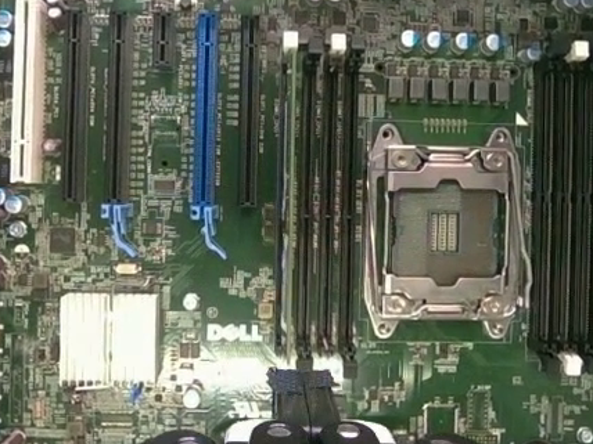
the CPU socket at pixel 442,228 z-depth - 0.269m.
the CPU socket at pixel 442,228 ↔ the motherboard at pixel 165,262 distance - 0.135m.
distance the spot at 240,109 to the spot at 408,318 - 0.129m.
the motherboard at pixel 165,262 camera distance - 0.262m.
camera-to-spot at 408,318 distance - 0.269m.
